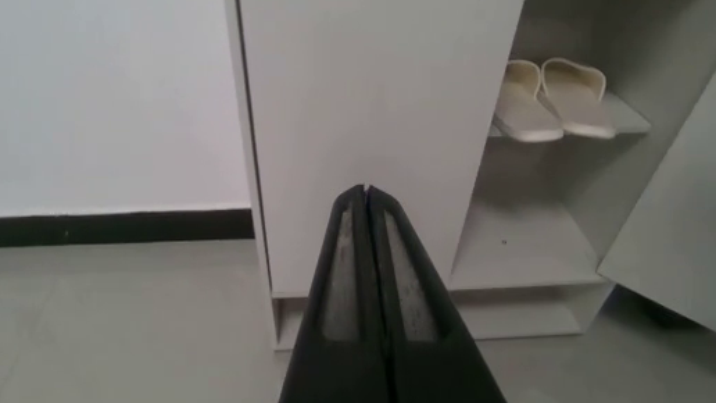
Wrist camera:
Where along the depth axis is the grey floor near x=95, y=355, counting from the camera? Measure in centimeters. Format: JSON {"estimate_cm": 72.1}
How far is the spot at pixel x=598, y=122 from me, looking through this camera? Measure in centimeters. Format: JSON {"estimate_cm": 58.8}
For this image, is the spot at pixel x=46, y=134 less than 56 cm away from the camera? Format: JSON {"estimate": false}
